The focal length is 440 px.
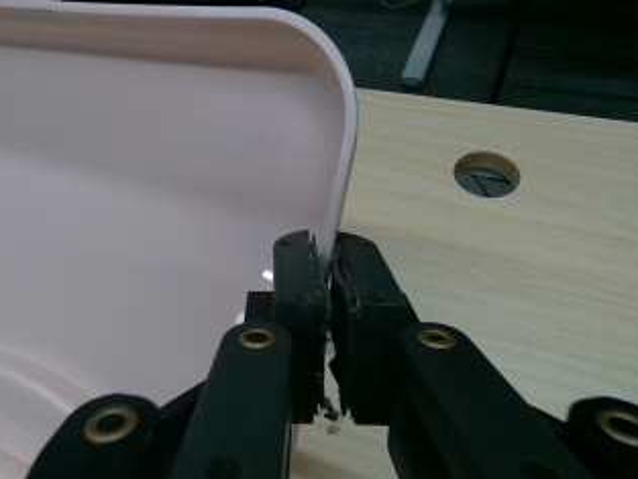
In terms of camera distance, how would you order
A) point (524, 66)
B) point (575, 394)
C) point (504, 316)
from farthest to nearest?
point (524, 66) > point (504, 316) > point (575, 394)

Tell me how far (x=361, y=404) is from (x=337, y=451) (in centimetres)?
19.8

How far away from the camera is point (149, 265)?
0.556ft

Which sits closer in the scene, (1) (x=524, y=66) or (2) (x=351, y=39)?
(1) (x=524, y=66)

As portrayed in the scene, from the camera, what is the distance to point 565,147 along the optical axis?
1.227ft

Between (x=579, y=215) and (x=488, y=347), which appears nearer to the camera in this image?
(x=488, y=347)

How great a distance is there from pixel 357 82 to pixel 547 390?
1320 mm

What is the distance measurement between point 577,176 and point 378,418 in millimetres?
344

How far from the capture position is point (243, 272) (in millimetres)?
153

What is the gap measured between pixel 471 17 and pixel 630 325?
159.6 centimetres

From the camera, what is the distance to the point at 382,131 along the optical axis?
400 millimetres

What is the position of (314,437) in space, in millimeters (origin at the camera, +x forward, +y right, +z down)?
(259, -3, 116)

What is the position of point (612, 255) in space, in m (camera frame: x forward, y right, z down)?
(0.315, 0.197, 0.011)

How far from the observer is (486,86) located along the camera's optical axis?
1.39 m

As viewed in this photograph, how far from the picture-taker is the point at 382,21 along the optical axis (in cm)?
163.1

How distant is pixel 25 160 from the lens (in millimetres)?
183

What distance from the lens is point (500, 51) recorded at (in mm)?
1480

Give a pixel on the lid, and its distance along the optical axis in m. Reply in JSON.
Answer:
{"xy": [104, 180], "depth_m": 0.173}
